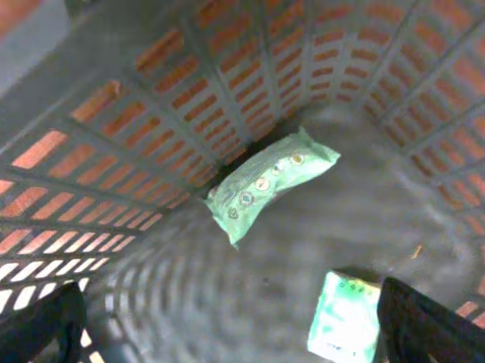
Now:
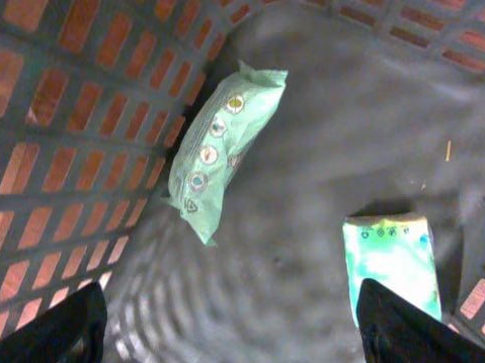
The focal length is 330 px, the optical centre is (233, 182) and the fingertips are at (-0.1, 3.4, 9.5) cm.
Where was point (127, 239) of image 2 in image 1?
[160, 216]
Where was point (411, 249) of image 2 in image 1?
[368, 307]
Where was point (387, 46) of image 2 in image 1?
[405, 165]
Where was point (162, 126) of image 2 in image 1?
[233, 148]
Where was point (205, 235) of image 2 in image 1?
[234, 238]
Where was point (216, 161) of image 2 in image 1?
[266, 190]
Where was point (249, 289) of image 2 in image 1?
[236, 293]
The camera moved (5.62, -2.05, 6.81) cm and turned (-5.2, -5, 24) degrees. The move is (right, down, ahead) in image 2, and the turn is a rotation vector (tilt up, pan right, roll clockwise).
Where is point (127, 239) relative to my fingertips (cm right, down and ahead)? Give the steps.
Same point in image 1: (160, 216)
Lens distortion: small
With the camera's turn undone = (160, 216) rotated by (5.2, 5, -24) degrees = (203, 207)
Shift in x = 203 - 127 = 76 px
Pixels from centre = 203 - 233 = -30 px
Depth = (focal length * move right - pixels from centre * move ahead) / shift = (330 * 5.62 - (-30) * 6.81) / 76 = (1854.6 - (-204.3)) / 76 = 2058.9 / 76 = 27.1 cm
Right of the camera = (x - centre x) * depth / focal length = (127 - 233) * 27.1 / 330 = -8.7 cm
Down from the camera = (y - centre y) * depth / focal length = (239 - 182) * 27.1 / 330 = 4.7 cm
From the fingertips = (right, down, depth) - fingertips = (-8.7, 4.7, 27.1) - (-0.1, 3.4, 9.5) = (-8.6, 1.3, 17.6) cm
Would closing now pinch that exact spot? no
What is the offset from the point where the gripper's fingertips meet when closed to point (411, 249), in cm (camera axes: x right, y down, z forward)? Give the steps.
Same point in image 1: (368, 307)
Lens distortion: small
With the camera's turn undone = (368, 307) rotated by (5.2, 5, -24) degrees = (433, 207)
Shift in y = 207 - 249 = -42 px
Pixels from centre = 207 - 182 = 25 px
Depth = (focal length * move down - pixels from centre * move ahead) / shift = (330 * (-2.05) - 25 * 6.81) / (-42) = (-676.5 - 170.25) / (-42) = -846.75 / (-42) = 20.2 cm
Right of the camera = (x - centre x) * depth / focal length = (411 - 233) * 20.2 / 330 = 10.9 cm
Down from the camera = (y - centre y) * depth / focal length = (249 - 182) * 20.2 / 330 = 4.1 cm
From the fingertips = (right, down, depth) - fingertips = (10.9, 4.1, 20.2) - (-0.1, 3.4, 9.5) = (11.0, 0.7, 10.7) cm
Would closing now pinch that exact spot? no
